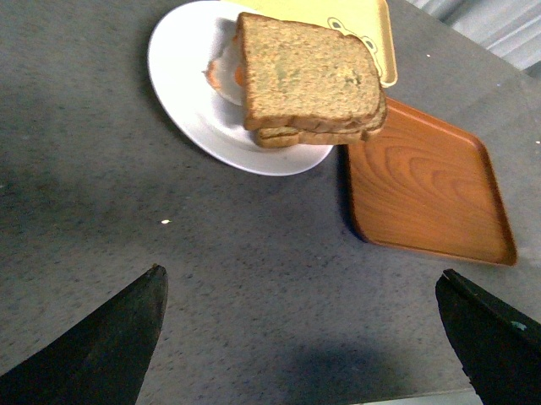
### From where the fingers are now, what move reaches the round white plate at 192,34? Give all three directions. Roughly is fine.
left 84 millimeters, then up 53 millimeters, then forward 287 millimeters

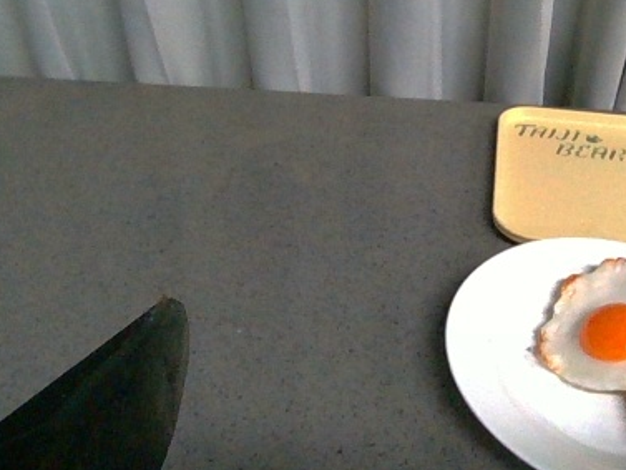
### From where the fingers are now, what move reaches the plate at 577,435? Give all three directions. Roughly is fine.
right 93 millimeters, then down 229 millimeters, then forward 165 millimeters

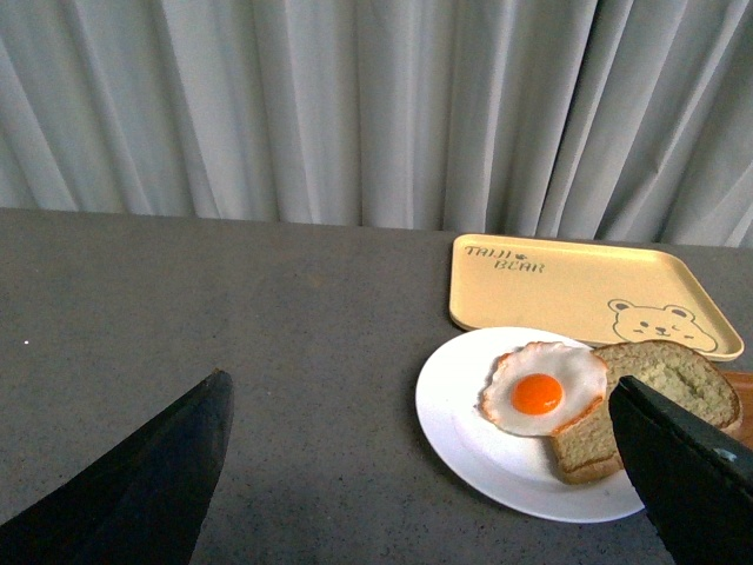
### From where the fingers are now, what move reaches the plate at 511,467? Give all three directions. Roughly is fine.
right 95 millimeters, then down 229 millimeters, then forward 165 millimeters

